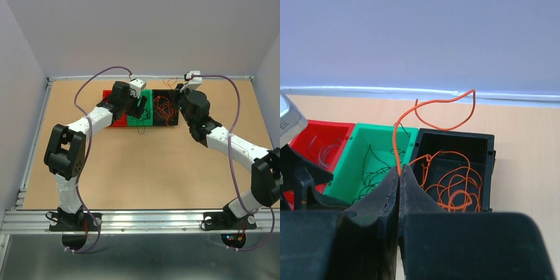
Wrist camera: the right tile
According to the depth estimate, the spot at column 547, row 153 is 0.41 metres from the camera.
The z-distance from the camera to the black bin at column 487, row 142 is 0.35 metres.
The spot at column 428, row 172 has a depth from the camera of 0.42 metres.
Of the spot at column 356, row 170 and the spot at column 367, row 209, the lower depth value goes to the spot at column 367, row 209.
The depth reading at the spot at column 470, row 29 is 0.42 metres.
